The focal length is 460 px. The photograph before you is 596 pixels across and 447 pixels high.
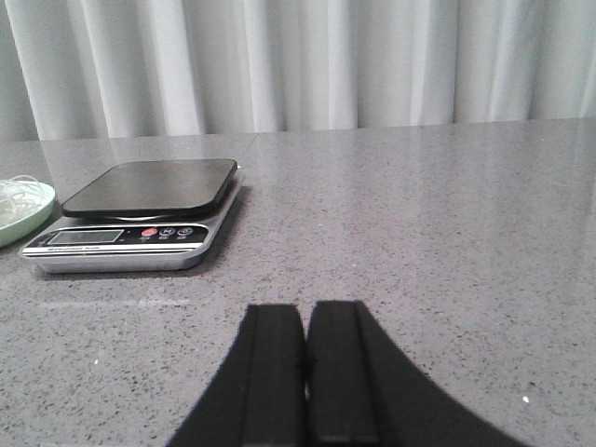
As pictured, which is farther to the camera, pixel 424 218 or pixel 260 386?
pixel 424 218

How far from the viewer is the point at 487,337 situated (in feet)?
0.861

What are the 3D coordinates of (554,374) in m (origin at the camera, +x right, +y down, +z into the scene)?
(0.131, 0.082, 0.233)

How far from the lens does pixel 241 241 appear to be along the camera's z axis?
1.292 ft

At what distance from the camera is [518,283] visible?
311 millimetres

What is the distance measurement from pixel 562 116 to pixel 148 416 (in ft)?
2.592

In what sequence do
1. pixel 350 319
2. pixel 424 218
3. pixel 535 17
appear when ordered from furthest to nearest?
pixel 535 17 → pixel 424 218 → pixel 350 319

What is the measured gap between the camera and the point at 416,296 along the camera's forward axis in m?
0.304

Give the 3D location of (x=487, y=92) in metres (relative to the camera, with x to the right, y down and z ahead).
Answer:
(0.316, -0.197, 0.758)

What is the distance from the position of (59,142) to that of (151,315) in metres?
0.603

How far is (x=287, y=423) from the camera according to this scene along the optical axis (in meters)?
0.071

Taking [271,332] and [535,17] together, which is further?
[535,17]

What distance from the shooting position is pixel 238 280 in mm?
335

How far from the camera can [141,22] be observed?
766mm

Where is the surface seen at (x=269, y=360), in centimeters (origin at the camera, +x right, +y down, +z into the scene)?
(-0.5, 2.8, 8.6)

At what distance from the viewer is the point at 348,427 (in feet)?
0.238

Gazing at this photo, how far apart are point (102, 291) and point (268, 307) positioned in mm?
265

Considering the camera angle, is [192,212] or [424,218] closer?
[192,212]

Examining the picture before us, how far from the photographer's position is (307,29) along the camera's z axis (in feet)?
2.436

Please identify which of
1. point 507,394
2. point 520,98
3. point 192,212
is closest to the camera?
point 507,394

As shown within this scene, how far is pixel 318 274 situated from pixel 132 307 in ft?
0.429

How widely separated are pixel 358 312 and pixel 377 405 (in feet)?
0.099

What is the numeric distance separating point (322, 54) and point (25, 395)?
647mm
